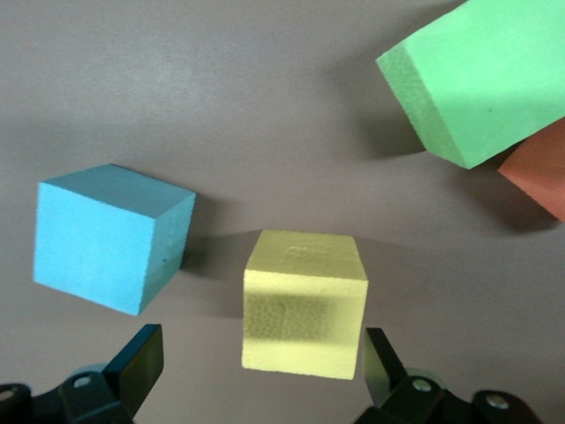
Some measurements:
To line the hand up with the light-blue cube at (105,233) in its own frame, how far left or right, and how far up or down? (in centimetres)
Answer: left 8.0 cm; up 5.2 cm
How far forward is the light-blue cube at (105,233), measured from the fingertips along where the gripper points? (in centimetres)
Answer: 1.1 cm
